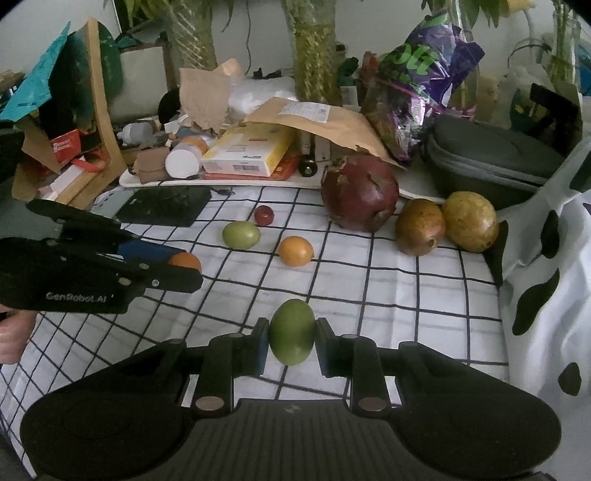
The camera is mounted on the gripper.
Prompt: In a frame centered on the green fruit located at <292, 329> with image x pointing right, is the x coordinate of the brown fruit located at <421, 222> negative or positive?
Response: positive

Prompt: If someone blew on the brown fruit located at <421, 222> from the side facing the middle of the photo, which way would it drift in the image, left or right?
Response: right

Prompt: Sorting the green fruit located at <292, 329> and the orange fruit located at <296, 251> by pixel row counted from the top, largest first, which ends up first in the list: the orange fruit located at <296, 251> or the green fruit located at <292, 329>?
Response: the green fruit

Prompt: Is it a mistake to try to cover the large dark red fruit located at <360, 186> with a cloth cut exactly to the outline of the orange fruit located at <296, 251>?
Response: yes

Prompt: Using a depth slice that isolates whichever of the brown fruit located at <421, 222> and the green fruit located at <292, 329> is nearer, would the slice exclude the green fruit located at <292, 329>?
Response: no

